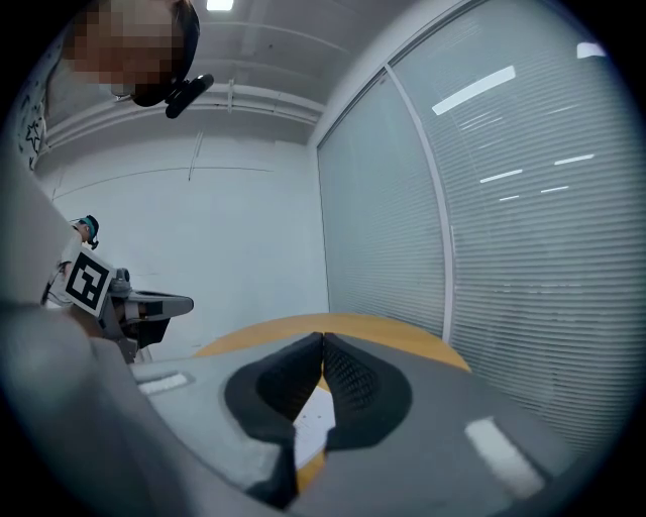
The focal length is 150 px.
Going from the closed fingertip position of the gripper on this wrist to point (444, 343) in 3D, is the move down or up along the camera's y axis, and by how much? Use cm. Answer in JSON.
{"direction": "down", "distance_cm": 27.9}

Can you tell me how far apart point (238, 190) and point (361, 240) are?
4.576ft

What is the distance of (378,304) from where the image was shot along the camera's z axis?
94.4 centimetres

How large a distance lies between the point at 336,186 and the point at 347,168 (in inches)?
7.89

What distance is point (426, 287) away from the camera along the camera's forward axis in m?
0.657

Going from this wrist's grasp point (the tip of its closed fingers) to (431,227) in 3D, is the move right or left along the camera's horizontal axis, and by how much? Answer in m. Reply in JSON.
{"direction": "right", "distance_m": 0.509}

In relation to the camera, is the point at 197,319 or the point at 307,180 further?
the point at 307,180

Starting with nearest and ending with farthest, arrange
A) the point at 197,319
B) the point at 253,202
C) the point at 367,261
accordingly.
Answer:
the point at 367,261 < the point at 197,319 < the point at 253,202

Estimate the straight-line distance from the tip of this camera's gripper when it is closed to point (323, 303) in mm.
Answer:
1517

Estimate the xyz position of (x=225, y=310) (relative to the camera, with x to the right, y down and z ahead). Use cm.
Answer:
(-96.4, 52.0, 128.4)

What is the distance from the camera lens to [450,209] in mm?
534

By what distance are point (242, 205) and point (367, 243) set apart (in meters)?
1.322

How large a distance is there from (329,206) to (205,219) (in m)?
1.257

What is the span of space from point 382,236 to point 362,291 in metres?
0.418

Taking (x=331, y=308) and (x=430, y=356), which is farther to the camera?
(x=331, y=308)

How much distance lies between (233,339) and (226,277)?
0.899 meters

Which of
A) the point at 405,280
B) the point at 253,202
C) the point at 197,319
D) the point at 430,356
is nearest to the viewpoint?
the point at 430,356

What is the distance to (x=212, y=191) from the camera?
51.94 inches

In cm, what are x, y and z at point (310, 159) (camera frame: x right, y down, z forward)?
(-18.6, -126.2, 175.9)

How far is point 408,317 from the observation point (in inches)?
29.22

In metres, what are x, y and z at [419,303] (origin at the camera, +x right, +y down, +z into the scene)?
(0.483, 0.238, 0.689)

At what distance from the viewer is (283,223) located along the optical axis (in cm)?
162.2

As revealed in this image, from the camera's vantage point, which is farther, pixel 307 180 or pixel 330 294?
pixel 307 180

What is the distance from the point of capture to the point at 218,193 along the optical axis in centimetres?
134.7

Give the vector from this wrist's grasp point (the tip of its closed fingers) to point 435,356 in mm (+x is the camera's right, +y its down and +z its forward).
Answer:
(380, 285, 285)

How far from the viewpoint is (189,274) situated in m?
1.165

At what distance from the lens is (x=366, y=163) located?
96.3 cm
